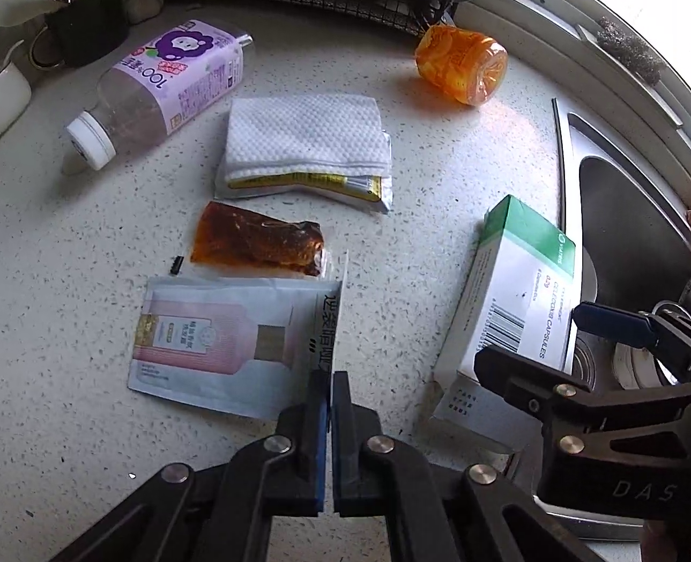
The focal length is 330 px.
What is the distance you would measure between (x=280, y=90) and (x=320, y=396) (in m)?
0.210

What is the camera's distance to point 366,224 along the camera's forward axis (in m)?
0.174

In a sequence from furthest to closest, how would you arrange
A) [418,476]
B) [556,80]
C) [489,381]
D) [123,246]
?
1. [556,80]
2. [123,246]
3. [489,381]
4. [418,476]

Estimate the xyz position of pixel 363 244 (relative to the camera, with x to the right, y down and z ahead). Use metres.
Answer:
(0.009, -0.019, 0.169)

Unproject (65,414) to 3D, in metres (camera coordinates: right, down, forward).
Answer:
(-0.143, 0.068, 0.112)

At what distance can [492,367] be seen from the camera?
0.384 feet

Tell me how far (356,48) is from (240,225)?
0.216m

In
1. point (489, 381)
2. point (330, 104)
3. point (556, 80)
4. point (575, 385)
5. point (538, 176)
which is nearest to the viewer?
point (575, 385)

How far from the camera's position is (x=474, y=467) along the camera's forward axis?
0.066 metres

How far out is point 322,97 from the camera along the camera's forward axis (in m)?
0.193

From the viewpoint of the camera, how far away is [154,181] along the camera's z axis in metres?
0.166

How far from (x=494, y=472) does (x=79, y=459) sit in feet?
0.591

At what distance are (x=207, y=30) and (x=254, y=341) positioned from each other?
0.662ft

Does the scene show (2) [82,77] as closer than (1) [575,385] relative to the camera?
No

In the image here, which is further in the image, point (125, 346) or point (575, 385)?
point (125, 346)

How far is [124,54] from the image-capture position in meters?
0.218

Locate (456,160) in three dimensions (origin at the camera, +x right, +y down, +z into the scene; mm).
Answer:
(76, -82, 205)

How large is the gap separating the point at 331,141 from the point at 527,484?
21.8cm

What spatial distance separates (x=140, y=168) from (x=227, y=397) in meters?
0.151

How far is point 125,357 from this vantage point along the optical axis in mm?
130

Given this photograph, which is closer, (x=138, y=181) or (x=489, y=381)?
(x=489, y=381)

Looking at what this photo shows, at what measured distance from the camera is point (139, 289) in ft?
0.468

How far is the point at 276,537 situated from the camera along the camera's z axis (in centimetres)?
11.1
